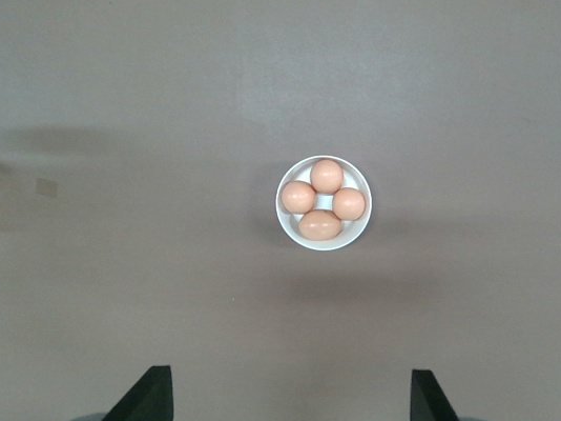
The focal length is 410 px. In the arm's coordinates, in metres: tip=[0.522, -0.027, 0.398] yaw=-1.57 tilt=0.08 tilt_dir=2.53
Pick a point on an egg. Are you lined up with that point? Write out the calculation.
Egg: pixel (327, 172)
Going straight down, the gripper lands at: (324, 224)
Offset right in the image ≈ 0.005 m
Offset up in the image ≈ 0.066 m
Image right, in the arm's axes = (cos(yaw), sin(yaw)) = (cos(-1.57), sin(-1.57)) = (0.001, -1.000)
Image up, in the arm's axes = (-sin(yaw), cos(yaw)) = (1.000, 0.001)
Move = offset right · image right + offset up · image up = 0.005 · (0.001, -1.000) + 0.066 · (1.000, 0.001) = (0.066, -0.005) m
Target = tip + move = (0.522, -0.027) + (0.066, -0.005) = (0.588, -0.032) m
Length of the move = √(0.066² + (-0.005)²) = 0.066 m
Lined up (within 0.02 m)? 0.066 ≥ 0.02, so no
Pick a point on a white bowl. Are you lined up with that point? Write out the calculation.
White bowl: pixel (299, 172)
Going straight down, the gripper lands at: (324, 224)
Offset right in the image ≈ -0.031 m
Offset up in the image ≈ 0.065 m
Image right, in the arm's axes = (cos(yaw), sin(yaw)) = (cos(-1.57), sin(-1.57)) = (0.001, -1.000)
Image up, in the arm's axes = (-sin(yaw), cos(yaw)) = (1.000, 0.001)
Move = offset right · image right + offset up · image up = -0.031 · (0.001, -1.000) + 0.065 · (1.000, 0.001) = (0.065, 0.031) m
Target = tip + move = (0.522, -0.027) + (0.065, 0.031) = (0.587, 0.004) m
Length of the move = √(0.065² + 0.031²) = 0.072 m
Lined up (within 0.02 m)? 0.072 ≥ 0.02, so no
